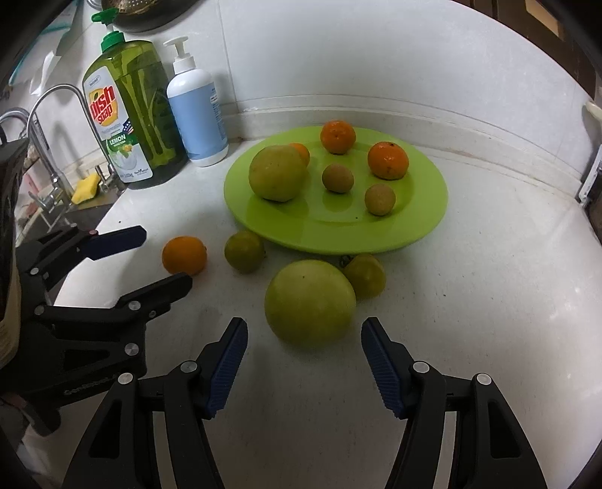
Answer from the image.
Operator: If the large green fruit near <310, 299> were in the middle of the frame, which direction, right or left, would the camera turn to put the green bottle near <128, 129> there instead?
Robot: left
Operator: If someone said the green bottle near <128, 129> is farther from the camera than the large green fruit near <310, 299>, would they be wrong or right?
Robot: right
Operator: In image pixel coordinates, with x growing rightward, does the green bottle near <128, 129> have a larger x value than the large green fruit near <310, 299>?
Robot: no
Operator: Starting at the camera, which would the arm touch after the shorter straight move, the green bottle near <128, 129> or the large green fruit near <310, 299>?
Robot: the large green fruit
